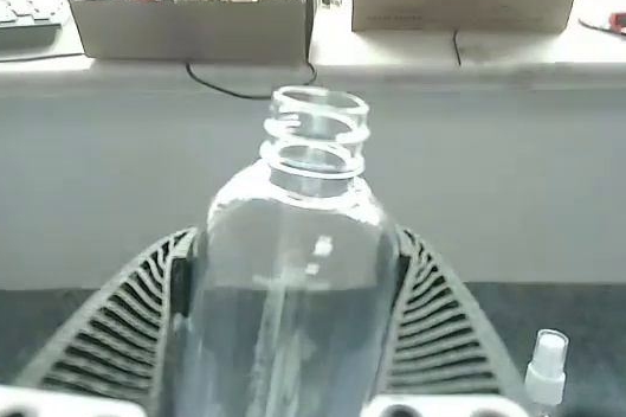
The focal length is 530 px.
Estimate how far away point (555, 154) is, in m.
0.49
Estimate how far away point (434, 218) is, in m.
0.53
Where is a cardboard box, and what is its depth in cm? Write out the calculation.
Pixel: (243, 11)
Edge pixels: (76, 22), (313, 8)
Span in pixels = √((313 − 76)² + (22 − 8)²) = 237 px
True span ≈ 18.2 cm
Distance from the camera = focal length × true span / span in pixels = 530 × 18.2 / 237 = 40.7 cm
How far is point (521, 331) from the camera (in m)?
0.52
